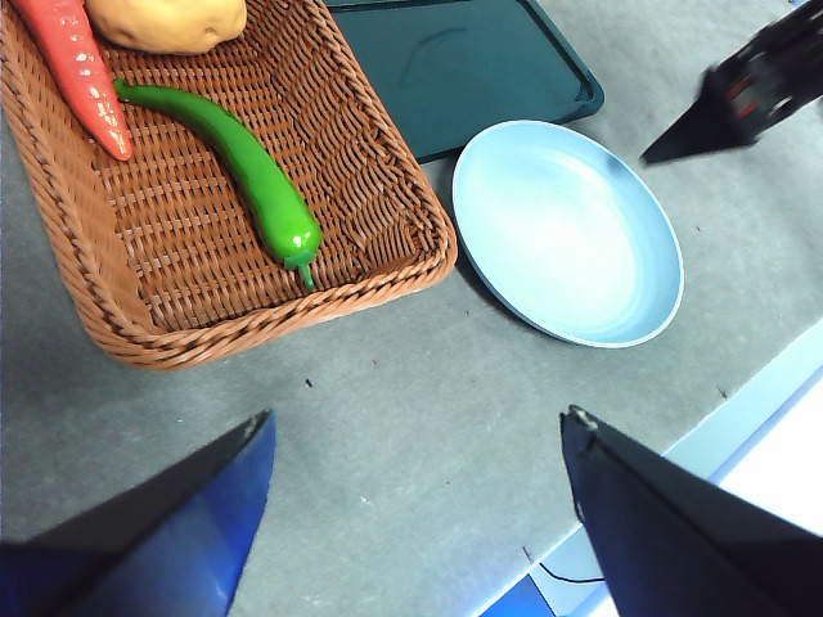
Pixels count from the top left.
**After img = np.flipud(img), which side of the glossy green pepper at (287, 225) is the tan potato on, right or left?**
left

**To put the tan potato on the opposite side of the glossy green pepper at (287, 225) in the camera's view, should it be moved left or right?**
right

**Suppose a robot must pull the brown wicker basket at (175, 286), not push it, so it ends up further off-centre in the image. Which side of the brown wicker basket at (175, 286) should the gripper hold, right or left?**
left

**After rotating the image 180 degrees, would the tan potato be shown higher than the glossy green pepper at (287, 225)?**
no

